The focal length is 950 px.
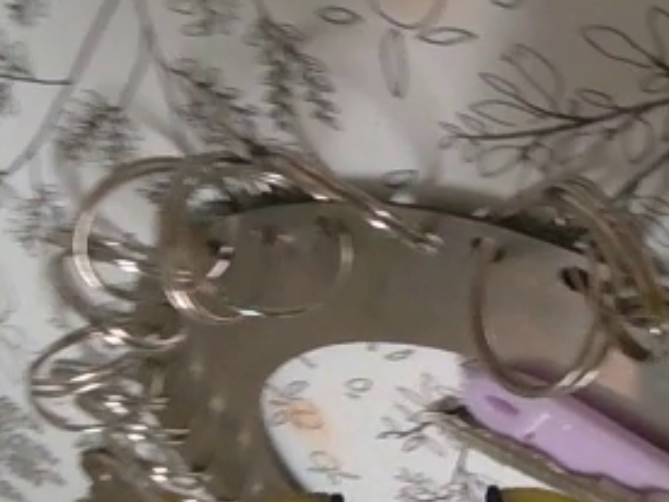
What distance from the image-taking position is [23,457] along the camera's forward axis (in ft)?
0.857

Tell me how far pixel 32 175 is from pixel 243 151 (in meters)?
0.047

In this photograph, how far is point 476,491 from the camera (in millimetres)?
168

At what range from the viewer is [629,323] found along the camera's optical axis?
4.63 inches

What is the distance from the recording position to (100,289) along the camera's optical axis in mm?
176

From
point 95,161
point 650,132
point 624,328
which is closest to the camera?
point 650,132

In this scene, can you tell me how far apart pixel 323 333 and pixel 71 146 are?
0.049 m

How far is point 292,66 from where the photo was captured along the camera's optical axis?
115 millimetres

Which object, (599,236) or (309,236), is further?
(309,236)

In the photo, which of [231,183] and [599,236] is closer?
[599,236]

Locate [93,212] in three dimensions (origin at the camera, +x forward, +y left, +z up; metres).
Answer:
(0.160, 0.040, 0.007)

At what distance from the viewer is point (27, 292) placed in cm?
19.1

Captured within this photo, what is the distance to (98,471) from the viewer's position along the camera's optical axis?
0.795 ft

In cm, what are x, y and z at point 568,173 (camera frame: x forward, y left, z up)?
(10.8, -2.7, 0.9)

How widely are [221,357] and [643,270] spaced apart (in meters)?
0.085

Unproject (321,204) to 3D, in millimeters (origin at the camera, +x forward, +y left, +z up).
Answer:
(131, 2, 6)

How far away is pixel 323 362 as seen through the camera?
16.1 centimetres

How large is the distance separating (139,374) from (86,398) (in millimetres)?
27

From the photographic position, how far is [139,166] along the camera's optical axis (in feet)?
0.474

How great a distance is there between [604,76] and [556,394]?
0.051 meters

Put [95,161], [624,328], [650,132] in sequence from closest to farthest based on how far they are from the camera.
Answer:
[650,132] → [624,328] → [95,161]

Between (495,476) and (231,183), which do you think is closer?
(231,183)

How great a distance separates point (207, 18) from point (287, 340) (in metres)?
0.062
